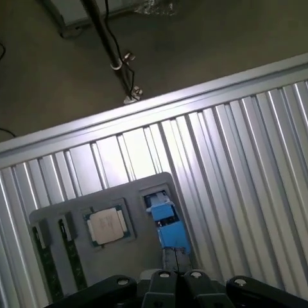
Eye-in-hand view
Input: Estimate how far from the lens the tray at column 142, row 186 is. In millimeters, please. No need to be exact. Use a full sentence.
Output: The tray at column 142, row 186 is at a depth of 348 millimeters.
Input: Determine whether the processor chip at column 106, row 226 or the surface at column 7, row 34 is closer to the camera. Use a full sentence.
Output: In the depth comparison of the processor chip at column 106, row 226 and the surface at column 7, row 34, the closer one is the processor chip at column 106, row 226.
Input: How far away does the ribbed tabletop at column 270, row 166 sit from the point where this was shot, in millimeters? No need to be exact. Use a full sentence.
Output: The depth of the ribbed tabletop at column 270, row 166 is 354 millimeters.
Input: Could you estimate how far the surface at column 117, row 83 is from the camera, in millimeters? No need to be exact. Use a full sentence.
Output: In camera coordinates, the surface at column 117, row 83 has a depth of 1214 millimeters.
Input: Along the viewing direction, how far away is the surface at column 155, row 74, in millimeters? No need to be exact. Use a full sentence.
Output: The surface at column 155, row 74 lies at roughly 1200 millimeters from the camera.
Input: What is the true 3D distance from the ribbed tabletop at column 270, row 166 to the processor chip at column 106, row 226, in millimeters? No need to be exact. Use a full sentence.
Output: The distance from the ribbed tabletop at column 270, row 166 to the processor chip at column 106, row 226 is 241 millimeters.
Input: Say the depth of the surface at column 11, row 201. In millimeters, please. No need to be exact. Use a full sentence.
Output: Looking through the camera, the surface at column 11, row 201 is about 354 millimeters away.
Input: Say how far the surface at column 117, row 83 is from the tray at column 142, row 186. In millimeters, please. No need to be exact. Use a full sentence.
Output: The real-world distance between the surface at column 117, row 83 and the tray at column 142, row 186 is approximately 959 millimeters.
